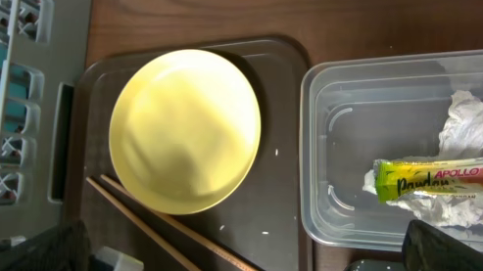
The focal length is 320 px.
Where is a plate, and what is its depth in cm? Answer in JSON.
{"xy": [184, 122], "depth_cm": 37.5}
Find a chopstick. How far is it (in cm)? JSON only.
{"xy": [143, 226], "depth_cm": 36.9}
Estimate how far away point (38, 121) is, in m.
0.372
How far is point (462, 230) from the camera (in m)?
0.267
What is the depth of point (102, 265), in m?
0.245
